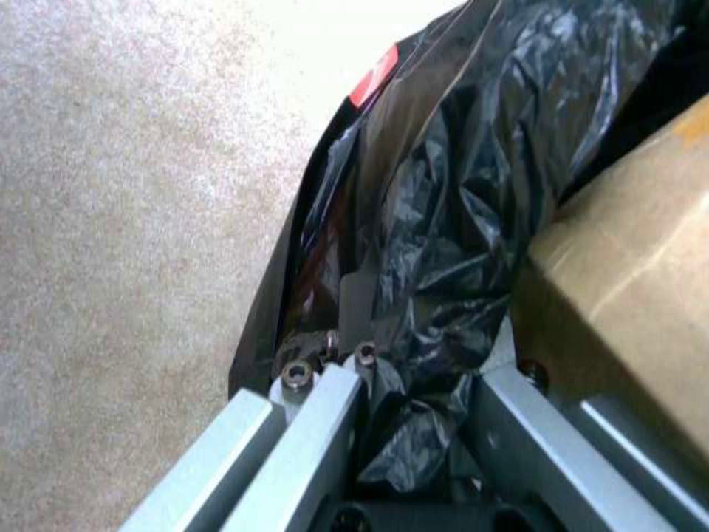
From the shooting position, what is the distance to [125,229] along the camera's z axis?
0.36 m

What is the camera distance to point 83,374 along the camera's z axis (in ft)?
1.01

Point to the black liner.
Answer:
[442,243]

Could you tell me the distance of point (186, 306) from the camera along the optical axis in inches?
14.47

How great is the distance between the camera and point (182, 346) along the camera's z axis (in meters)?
0.35

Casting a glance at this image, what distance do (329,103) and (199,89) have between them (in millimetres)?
198

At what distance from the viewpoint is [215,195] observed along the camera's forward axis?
42.4cm

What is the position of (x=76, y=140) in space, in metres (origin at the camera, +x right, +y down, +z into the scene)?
(-0.285, -0.096, 0.368)

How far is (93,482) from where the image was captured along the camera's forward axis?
29.0cm

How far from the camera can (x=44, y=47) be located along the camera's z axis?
0.39 m

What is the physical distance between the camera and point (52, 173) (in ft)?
1.14

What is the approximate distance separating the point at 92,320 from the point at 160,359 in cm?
6.3

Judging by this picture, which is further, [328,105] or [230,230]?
[328,105]

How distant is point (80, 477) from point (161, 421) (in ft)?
0.20

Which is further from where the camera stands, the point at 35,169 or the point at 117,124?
the point at 117,124

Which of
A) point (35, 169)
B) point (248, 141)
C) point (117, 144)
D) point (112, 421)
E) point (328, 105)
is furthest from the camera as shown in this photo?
point (328, 105)

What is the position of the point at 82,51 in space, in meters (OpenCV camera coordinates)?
(-0.306, -0.181, 0.404)

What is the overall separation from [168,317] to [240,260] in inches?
3.52

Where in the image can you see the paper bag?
[634,250]
